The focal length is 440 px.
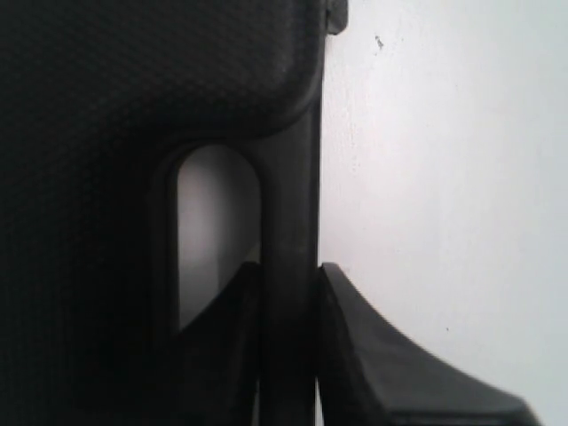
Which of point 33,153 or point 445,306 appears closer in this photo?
point 33,153

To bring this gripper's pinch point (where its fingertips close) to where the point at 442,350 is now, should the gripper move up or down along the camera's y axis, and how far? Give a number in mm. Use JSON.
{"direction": "down", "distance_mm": 21}

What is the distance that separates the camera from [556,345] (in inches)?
6.30

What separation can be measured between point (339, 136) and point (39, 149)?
0.089 m

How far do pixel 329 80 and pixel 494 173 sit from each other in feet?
0.213

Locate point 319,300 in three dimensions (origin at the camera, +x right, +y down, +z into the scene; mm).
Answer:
(8, 23, 96)

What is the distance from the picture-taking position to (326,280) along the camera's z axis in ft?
0.339

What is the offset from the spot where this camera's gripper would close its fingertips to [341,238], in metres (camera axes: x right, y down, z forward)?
(0.018, -0.019, 0.029)

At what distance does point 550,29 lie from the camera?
0.147m

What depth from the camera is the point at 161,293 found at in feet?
0.371

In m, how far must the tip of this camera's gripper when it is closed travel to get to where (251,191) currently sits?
0.044

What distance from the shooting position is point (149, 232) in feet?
0.330

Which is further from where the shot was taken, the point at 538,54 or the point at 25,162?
the point at 538,54

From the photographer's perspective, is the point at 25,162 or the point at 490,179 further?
the point at 490,179

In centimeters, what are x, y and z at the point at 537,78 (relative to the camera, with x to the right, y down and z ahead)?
(8.6, -3.9, 14.9)

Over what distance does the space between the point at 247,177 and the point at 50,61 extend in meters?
0.070

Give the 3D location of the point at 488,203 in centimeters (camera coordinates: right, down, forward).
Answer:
(7.1, 0.3, 15.2)

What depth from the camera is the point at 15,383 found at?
0.301 feet

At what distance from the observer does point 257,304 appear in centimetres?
9.4

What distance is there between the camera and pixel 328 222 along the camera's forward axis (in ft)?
0.485

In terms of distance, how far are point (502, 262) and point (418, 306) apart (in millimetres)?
33

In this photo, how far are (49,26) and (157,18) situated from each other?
2.1 cm

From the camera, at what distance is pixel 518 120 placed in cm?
15.0

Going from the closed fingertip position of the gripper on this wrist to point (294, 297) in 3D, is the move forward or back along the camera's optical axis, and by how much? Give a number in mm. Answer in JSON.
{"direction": "back", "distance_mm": 25}

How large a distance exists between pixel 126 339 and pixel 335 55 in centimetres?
10.3
